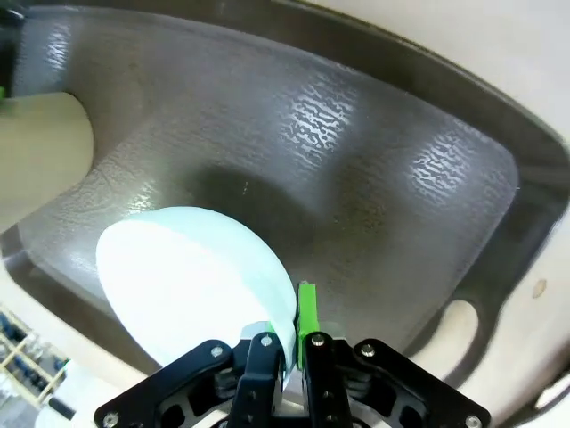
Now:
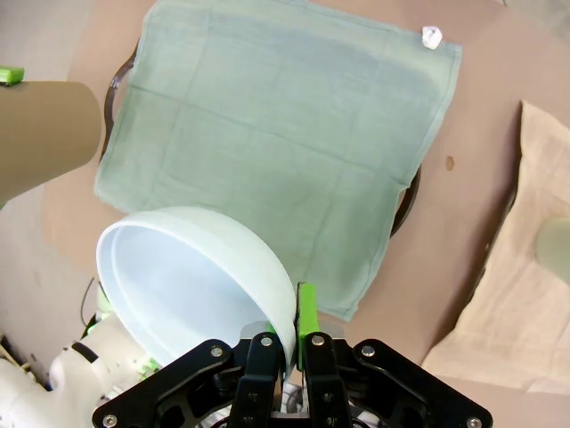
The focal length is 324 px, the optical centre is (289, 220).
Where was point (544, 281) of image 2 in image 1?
out of view
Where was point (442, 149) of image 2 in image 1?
[536, 267]
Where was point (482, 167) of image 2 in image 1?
out of view
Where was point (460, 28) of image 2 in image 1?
out of view
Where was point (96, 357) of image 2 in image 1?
[74, 413]
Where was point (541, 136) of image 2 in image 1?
out of view
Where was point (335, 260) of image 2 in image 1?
hidden
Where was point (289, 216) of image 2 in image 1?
hidden
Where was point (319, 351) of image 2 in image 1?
on the gripper
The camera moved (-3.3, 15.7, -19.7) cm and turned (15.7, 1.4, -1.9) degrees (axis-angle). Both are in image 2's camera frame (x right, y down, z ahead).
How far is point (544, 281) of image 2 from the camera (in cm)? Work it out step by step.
In image 1: out of view, so can't triangulate
Depth ≈ 32.5 cm
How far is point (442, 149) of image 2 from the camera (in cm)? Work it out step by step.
In image 1: (536, 267)
Lens distortion: too large to triangulate
Depth ≈ 34.0 cm
